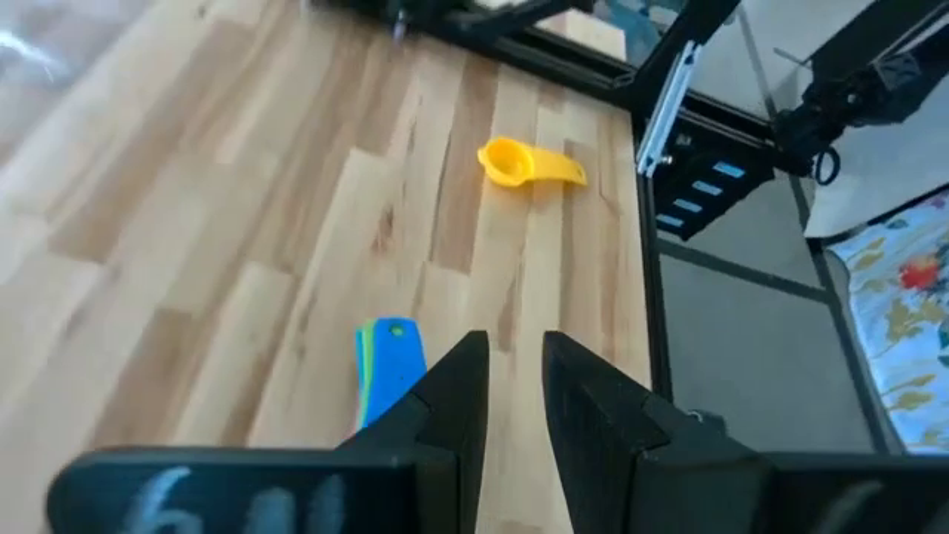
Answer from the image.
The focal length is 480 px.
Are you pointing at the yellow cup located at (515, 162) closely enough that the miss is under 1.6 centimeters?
No
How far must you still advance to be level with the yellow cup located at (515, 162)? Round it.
41 centimeters
